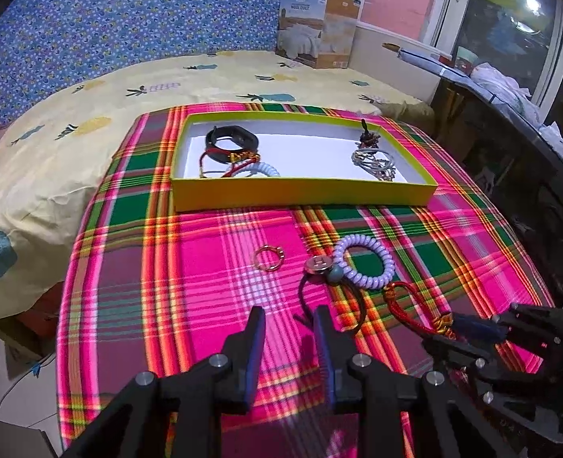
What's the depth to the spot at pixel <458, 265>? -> Along the camera's viewing axis, the spot at pixel <458, 265> is 20.6 cm out.
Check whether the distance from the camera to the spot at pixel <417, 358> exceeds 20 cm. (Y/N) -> N
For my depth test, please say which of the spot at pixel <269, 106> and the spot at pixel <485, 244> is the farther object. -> Seen from the camera, of the spot at pixel <269, 106> and the spot at pixel <485, 244> the further one is the spot at pixel <269, 106>.
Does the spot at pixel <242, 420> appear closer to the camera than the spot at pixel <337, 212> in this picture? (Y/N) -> Y
